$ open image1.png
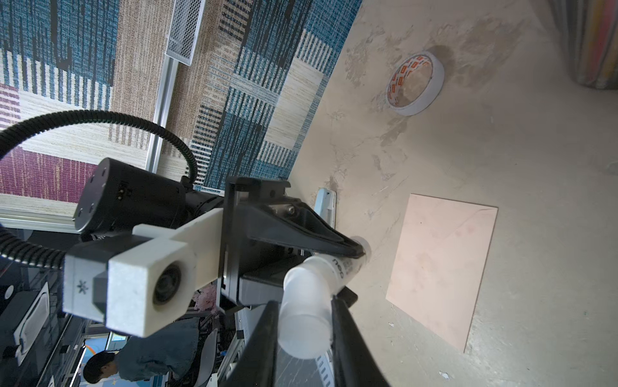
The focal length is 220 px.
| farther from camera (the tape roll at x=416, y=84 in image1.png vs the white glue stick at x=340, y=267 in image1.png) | the tape roll |
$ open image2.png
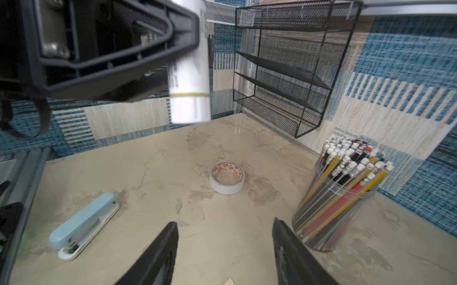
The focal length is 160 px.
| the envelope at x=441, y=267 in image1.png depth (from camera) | 28.6 centimeters |
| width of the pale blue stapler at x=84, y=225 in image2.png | 5.0 centimeters |
